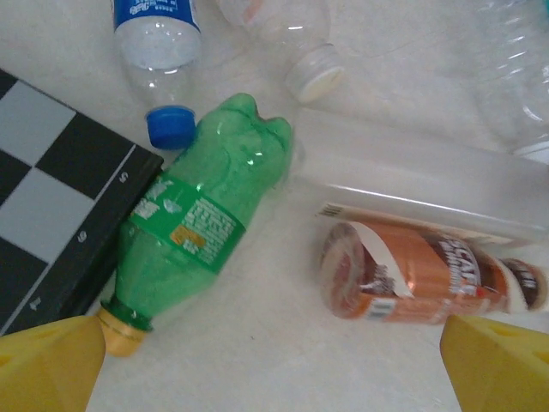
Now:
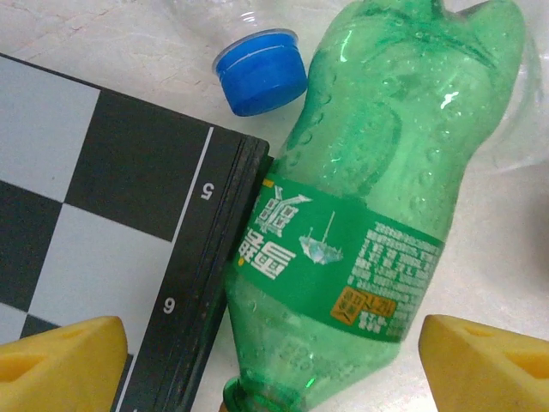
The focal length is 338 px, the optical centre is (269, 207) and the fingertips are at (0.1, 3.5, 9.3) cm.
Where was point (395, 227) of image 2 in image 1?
[210, 201]
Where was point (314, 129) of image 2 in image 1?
[188, 154]
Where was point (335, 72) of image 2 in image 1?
[206, 130]
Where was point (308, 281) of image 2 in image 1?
[162, 220]
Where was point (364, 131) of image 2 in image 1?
[212, 159]
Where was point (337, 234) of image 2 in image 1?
[182, 199]
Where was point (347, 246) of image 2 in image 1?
[185, 205]
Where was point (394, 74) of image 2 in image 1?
[232, 137]
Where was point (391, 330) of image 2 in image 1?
[201, 256]
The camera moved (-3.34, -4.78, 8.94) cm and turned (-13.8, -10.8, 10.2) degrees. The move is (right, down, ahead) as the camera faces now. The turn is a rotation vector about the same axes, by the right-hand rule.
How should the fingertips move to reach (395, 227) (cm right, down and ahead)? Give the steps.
Same point in image 1: (210, 201)
Lens distortion: small
Without the rotation = (210, 201) rotated by (13.8, 10.8, -10.2) degrees = (266, 124)
Shift in x = 266 - 395 = -129 px
Pixels from centre = 266 - 269 = -3 px
Depth = (focal length * move right - pixels from centre * move ahead) / shift = (338 * (-3.34) - (-3) * 8.94) / (-129) = (-1128.92 - (-26.82)) / (-129) = -1102.1 / (-129) = 8.5 cm
Right of the camera = (x - centre x) * depth / focal length = (395 - 269) * 8.5 / 338 = 3.2 cm
Down from the camera = (y - centre y) * depth / focal length = (227 - 207) * 8.5 / 338 = 0.5 cm
From the fingertips = (right, down, depth) - fingertips = (3.2, 0.5, 8.5) - (0.1, 3.5, 9.3) = (3.1, -3.0, -0.8) cm
Is that point where the fingertips would close? no
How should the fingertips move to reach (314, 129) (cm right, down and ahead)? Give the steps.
Same point in image 1: (188, 154)
Lens distortion: small
Without the rotation = (188, 154) rotated by (13.8, 10.8, -10.2) degrees = (234, 79)
Shift in x = 234 - 314 = -80 px
Pixels from centre = 234 - 269 = -35 px
Depth = (focal length * move right - pixels from centre * move ahead) / shift = (338 * (-3.34) - (-35) * 8.94) / (-80) = (-1128.92 - (-312.9)) / (-80) = -816.02 / (-80) = 10.2 cm
Right of the camera = (x - centre x) * depth / focal length = (314 - 269) * 10.2 / 338 = 1.4 cm
Down from the camera = (y - centre y) * depth / focal length = (129 - 207) * 10.2 / 338 = -2.4 cm
From the fingertips = (right, down, depth) - fingertips = (1.4, -2.4, 10.2) - (0.1, 3.5, 9.3) = (1.3, -5.9, 0.9) cm
Is that point where the fingertips would close? no
